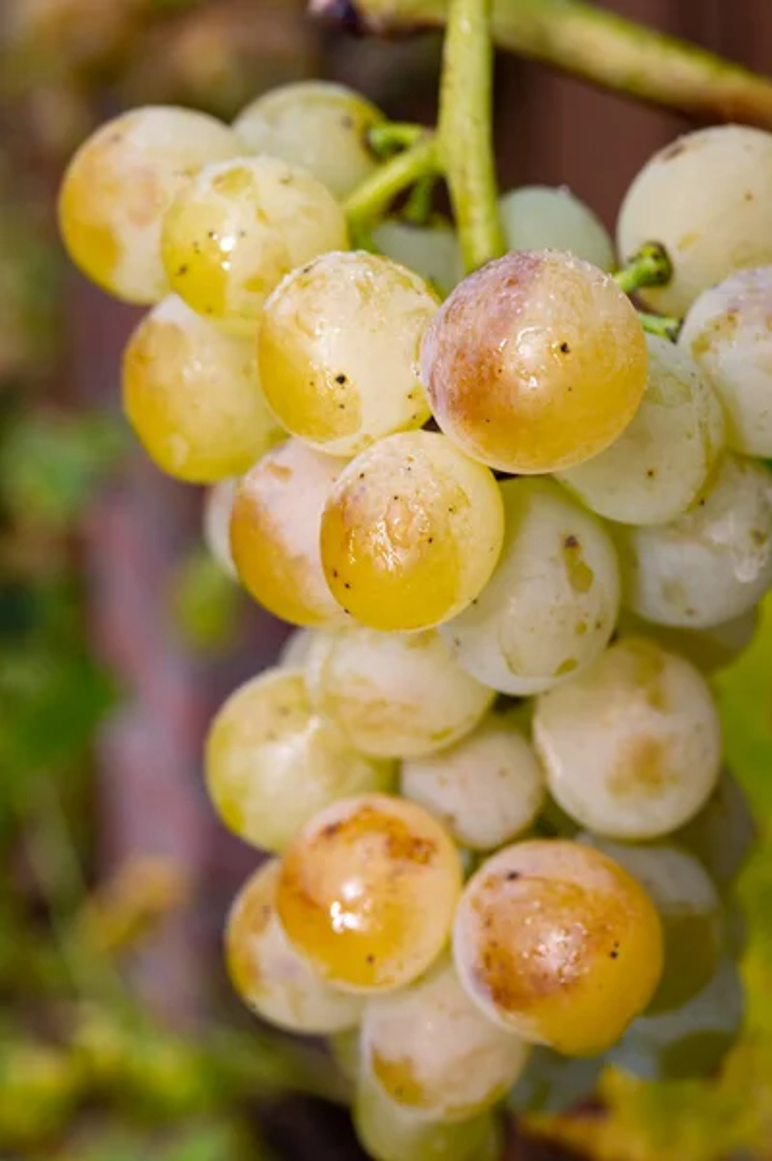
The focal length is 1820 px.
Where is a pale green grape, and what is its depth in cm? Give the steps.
Location: (540, 595)
Edge pixels: (509, 691), (571, 498)
Apparent size = √((571 − 509)² + (691 − 498)²) = 203 px
Physical size ≈ 1.6 cm
Distance = focal length × physical size ÷ apparent size = 1820 × 1.6 ÷ 203 = 14.3 cm
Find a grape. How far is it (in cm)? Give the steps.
Location: (534, 362)
Edge pixels: (442, 428), (625, 297)
Apparent size = √((625 − 442)² + (428 − 297)²) = 225 px
Physical size ≈ 1.6 cm
Distance = focal length × physical size ÷ apparent size = 1820 × 1.6 ÷ 225 = 12.9 cm
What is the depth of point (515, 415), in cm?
12.6
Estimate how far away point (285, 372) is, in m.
0.14
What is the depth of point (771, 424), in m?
0.14
